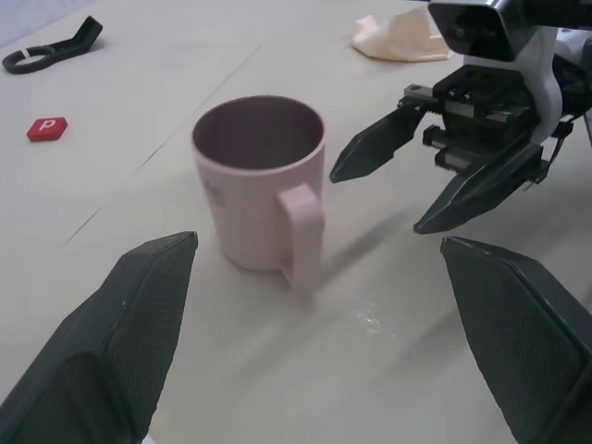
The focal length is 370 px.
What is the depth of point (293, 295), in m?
0.25
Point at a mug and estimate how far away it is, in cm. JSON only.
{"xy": [265, 199], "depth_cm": 20.9}
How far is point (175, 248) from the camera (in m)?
0.09
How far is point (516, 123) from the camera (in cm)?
18.7
